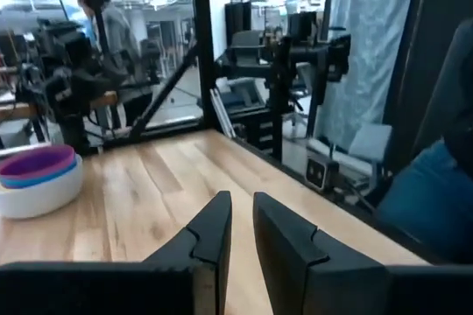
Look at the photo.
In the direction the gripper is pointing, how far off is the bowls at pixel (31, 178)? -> 29.6 centimeters
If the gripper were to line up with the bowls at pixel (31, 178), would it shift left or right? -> left
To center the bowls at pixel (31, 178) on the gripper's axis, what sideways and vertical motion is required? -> left: 29.7 centimeters, down: 11.7 centimeters
